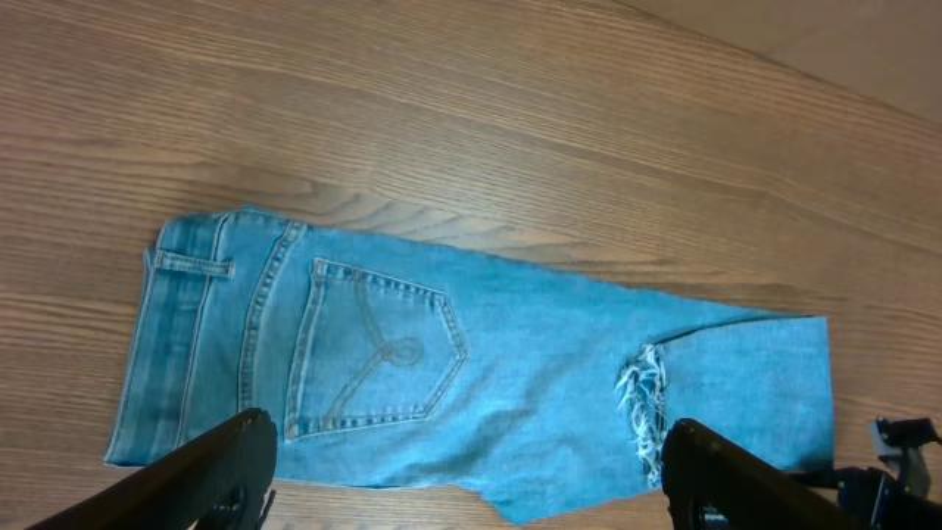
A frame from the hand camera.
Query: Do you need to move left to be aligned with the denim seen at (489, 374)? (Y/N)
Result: N.
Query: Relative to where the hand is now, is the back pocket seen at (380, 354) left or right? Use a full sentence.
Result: In this image, the back pocket seen at (380, 354) sits on the gripper's left.
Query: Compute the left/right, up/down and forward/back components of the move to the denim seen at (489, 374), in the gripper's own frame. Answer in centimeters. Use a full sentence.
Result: Shift 1.5 centimeters to the right, 21.7 centimeters down and 28.8 centimeters forward.
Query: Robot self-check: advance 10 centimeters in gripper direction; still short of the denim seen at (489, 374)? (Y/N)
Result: Y.
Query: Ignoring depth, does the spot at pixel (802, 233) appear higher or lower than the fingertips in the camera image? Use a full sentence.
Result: In the camera image, the spot at pixel (802, 233) appears higher than the fingertips.
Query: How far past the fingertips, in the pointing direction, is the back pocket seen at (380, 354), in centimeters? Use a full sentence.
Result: Ignoring sideways offset, the back pocket seen at (380, 354) is ahead of the fingertips along the gripper's pointing direction by 27.3 centimeters.
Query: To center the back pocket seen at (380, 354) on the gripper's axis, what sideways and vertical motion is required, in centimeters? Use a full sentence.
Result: The gripper should go 8.1 centimeters to the left and 18.2 centimeters down.
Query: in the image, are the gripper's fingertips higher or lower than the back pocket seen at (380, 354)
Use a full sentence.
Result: The gripper's fingertips are lower in the image.
